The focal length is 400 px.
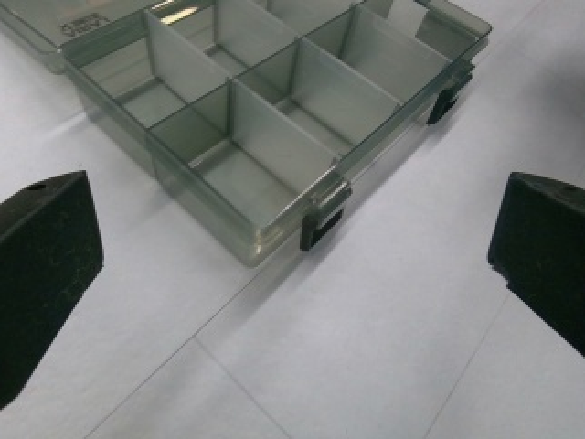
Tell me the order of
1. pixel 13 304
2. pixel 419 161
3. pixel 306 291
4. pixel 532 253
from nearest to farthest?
pixel 13 304 → pixel 532 253 → pixel 306 291 → pixel 419 161

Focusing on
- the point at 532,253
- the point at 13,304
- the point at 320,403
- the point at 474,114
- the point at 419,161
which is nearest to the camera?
the point at 13,304

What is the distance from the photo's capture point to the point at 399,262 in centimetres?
19.4

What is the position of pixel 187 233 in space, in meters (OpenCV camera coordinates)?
(-0.049, 0.006, 0.183)

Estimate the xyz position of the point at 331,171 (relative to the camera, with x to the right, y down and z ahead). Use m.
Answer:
(0.015, -0.019, 0.160)

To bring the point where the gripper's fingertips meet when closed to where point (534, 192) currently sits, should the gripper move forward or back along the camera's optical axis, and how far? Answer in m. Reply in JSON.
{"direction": "back", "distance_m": 0.027}

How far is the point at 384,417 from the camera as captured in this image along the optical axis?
0.516ft

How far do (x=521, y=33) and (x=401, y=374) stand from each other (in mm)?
287

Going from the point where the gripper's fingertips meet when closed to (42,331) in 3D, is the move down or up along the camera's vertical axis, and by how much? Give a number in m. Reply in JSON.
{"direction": "down", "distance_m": 0.025}

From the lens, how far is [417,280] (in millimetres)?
191

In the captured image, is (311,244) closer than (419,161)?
Yes

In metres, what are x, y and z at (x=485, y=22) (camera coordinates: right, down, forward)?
(0.110, -0.113, 0.233)

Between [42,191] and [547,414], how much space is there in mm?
201

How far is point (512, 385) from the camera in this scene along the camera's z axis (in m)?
0.17

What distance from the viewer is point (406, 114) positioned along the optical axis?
191 millimetres

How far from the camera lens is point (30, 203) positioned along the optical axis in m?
0.07

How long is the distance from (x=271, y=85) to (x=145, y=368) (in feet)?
0.49

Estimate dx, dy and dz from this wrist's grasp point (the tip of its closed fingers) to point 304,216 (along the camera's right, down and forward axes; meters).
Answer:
(0.006, 0.003, 0.054)

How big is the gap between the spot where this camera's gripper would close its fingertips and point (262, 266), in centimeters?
7.8

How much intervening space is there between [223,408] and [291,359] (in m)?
0.03

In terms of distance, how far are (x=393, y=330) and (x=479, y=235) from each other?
0.07 m

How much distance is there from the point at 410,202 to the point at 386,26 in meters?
0.10

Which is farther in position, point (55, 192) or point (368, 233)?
point (368, 233)

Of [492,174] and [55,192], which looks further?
[492,174]

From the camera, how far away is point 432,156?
23.3 cm

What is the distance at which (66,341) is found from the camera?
15.0 centimetres

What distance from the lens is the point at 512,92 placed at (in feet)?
0.91
